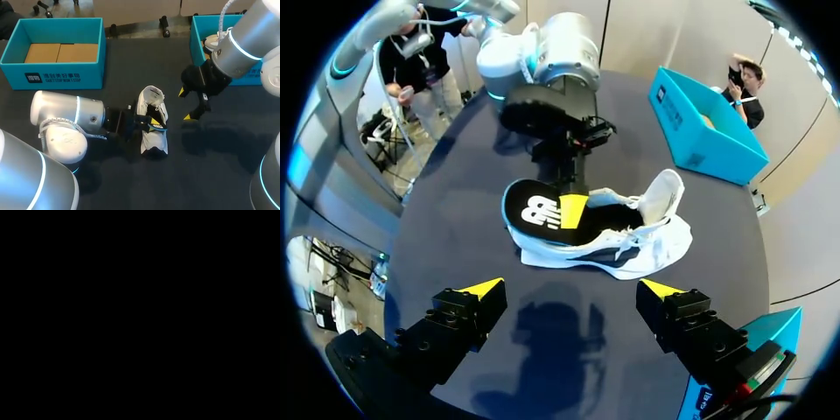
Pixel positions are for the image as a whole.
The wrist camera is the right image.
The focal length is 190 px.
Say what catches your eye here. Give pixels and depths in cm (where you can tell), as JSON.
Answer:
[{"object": "shoe", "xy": [647, 237]}, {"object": "black insole", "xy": [534, 211], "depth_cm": 18.2}, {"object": "shoebox", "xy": [709, 140], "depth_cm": 29.6}]

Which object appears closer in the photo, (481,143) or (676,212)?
(676,212)

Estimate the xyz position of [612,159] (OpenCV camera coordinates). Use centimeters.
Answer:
(8.6, -12.1, 38.3)

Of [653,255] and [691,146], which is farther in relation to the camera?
[691,146]

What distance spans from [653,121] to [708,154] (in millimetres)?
213

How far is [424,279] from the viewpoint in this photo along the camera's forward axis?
0.245 meters

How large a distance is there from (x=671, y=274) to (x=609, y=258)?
0.481 ft

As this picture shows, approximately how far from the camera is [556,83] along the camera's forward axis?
7.19 inches

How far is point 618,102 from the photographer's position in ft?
1.643

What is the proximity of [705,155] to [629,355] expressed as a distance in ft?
1.452

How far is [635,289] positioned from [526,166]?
12.11 inches

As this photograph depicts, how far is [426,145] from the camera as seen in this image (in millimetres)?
1391

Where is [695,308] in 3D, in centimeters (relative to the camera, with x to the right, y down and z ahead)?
(6.0, 4.5, 6.6)

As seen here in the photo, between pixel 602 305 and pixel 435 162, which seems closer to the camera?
pixel 602 305

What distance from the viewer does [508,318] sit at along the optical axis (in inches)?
9.40

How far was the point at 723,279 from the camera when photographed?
0.911ft

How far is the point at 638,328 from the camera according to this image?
9.54 inches

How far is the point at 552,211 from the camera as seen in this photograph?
19.4 cm
